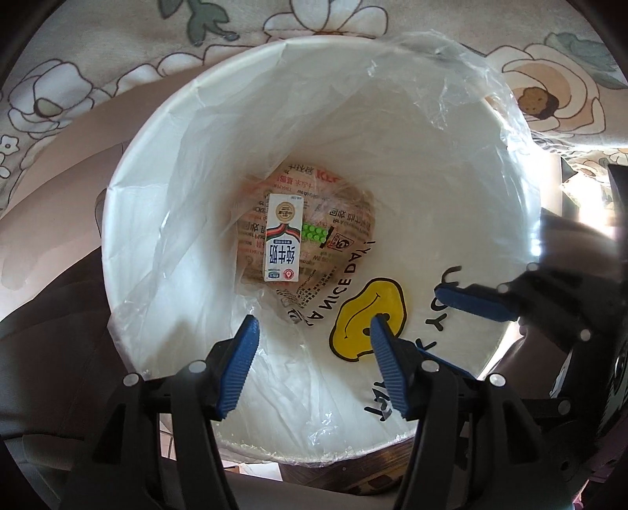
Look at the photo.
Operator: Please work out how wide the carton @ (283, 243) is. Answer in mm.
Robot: 48 mm
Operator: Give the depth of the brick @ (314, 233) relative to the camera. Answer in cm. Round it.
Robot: 35 cm
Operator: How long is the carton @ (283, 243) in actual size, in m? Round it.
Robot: 0.12 m
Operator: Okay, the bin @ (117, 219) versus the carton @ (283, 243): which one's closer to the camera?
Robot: the bin
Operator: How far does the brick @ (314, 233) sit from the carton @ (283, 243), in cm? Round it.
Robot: 6 cm
